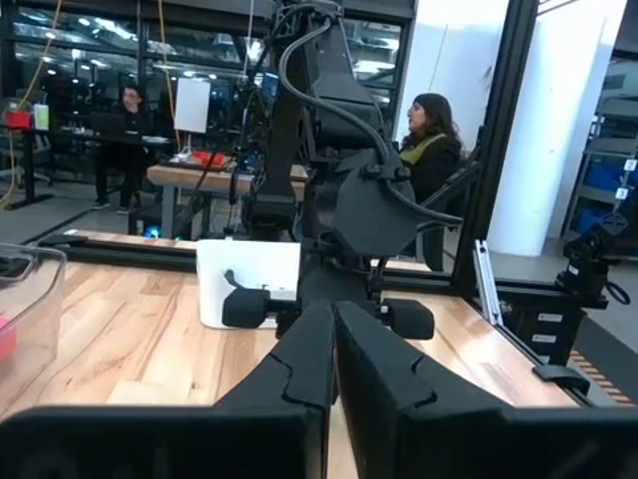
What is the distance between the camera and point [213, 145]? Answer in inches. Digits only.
87.3
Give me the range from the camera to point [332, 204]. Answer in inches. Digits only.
12.5
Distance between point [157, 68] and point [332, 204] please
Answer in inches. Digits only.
173.9
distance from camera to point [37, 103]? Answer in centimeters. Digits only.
351.1
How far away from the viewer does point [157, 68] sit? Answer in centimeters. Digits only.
410.3
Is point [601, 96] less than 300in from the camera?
yes
